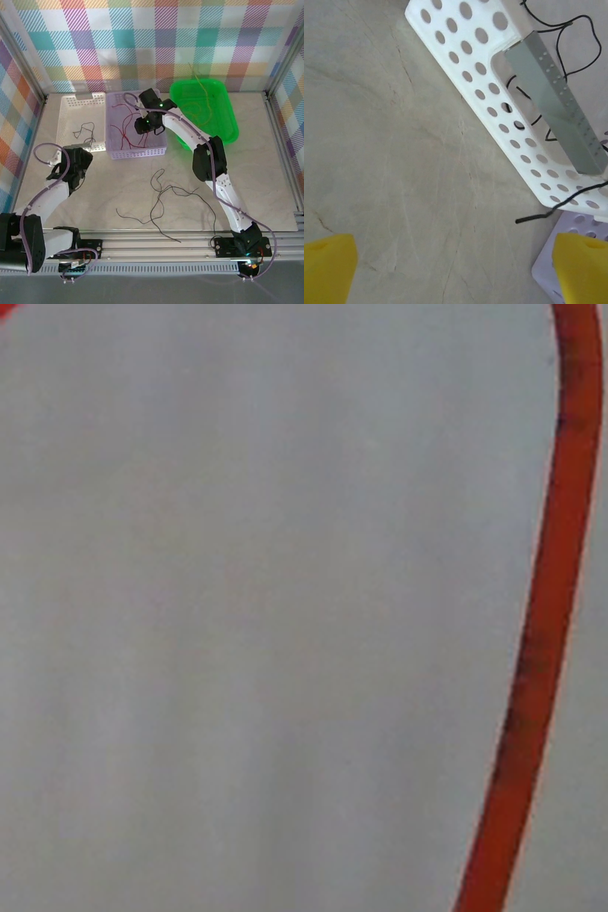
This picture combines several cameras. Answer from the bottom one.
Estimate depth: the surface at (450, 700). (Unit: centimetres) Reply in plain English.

The depth of the surface at (450, 700) is 14.5 cm.

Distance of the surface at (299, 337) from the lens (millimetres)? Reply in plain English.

The estimated depth of the surface at (299, 337) from the camera is 153 mm.

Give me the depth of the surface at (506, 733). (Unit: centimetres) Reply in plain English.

In this image, the depth of the surface at (506, 733) is roughly 14.5 cm.

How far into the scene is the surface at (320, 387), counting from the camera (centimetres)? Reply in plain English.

The surface at (320, 387) sits 15.2 cm from the camera.

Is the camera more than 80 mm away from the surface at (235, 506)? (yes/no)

yes

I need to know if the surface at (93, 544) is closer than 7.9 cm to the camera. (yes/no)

no

